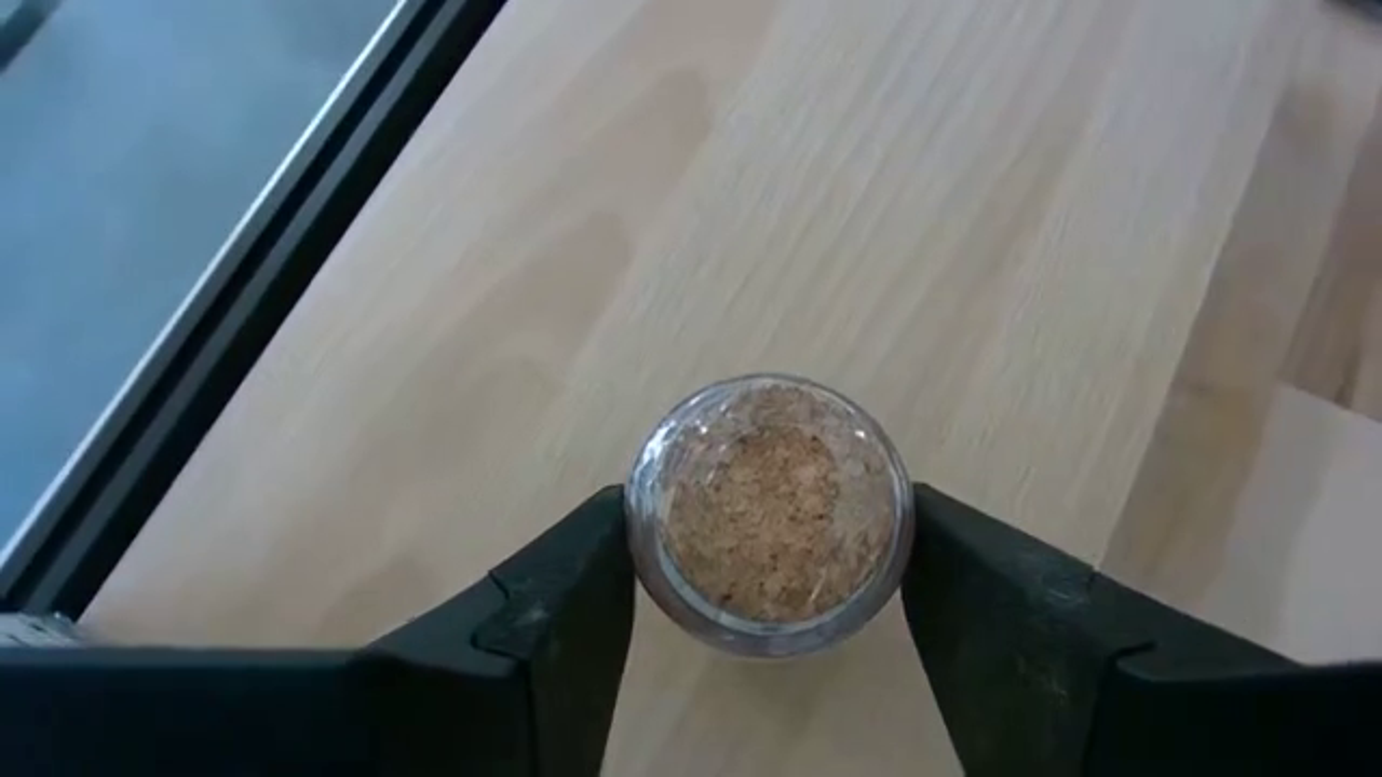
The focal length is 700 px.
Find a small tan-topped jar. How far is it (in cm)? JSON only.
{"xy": [769, 486], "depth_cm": 9.2}
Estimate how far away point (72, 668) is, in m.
0.035
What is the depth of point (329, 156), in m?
0.214
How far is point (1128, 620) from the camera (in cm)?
6.3
